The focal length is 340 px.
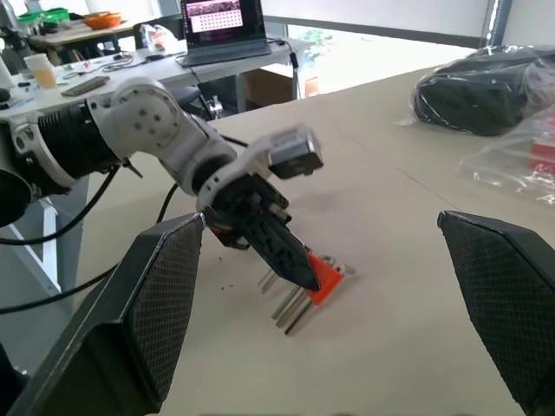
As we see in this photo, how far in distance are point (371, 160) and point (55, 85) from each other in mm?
1162

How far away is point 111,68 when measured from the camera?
1.24 meters

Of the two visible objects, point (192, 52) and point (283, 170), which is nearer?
point (283, 170)

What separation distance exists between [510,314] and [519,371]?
11 mm

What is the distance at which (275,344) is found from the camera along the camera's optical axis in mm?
254

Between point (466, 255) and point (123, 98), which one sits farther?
point (123, 98)

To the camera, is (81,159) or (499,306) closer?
(499,306)

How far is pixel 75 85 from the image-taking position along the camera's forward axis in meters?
1.12

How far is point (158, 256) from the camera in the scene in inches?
2.78

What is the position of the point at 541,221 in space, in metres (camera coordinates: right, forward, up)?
(0.260, 0.331, -0.013)

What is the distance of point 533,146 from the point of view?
0.40m

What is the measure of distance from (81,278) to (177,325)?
31.3cm

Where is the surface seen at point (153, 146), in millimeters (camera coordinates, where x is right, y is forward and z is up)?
(-103, 293, 52)

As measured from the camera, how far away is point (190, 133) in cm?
29.8

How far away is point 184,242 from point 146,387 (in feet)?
0.11

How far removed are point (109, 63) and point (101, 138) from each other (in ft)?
4.15

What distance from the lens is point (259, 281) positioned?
0.31 metres

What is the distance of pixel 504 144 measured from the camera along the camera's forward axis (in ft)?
1.41

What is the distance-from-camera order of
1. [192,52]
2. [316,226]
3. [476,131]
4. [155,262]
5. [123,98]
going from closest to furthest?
[155,262], [123,98], [316,226], [476,131], [192,52]

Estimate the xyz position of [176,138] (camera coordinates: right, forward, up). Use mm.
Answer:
(-84, 295, 60)

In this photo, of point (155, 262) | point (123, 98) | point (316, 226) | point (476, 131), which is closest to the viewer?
point (155, 262)

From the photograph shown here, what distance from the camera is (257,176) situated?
11.02 inches

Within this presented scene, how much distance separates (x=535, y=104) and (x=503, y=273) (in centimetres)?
49.9
